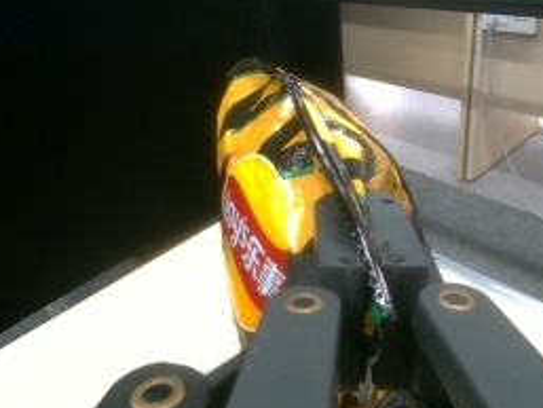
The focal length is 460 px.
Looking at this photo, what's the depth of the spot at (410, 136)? Maybe 209.7 centimetres.
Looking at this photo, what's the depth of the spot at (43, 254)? Maybe 127.4 centimetres.
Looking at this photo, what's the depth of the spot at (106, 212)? Maybe 134.1 centimetres.
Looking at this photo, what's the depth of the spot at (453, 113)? Maybe 223.4 centimetres.
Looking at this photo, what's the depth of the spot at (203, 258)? Maybe 59.7 centimetres.
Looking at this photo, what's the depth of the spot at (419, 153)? Maybe 196.3 centimetres.
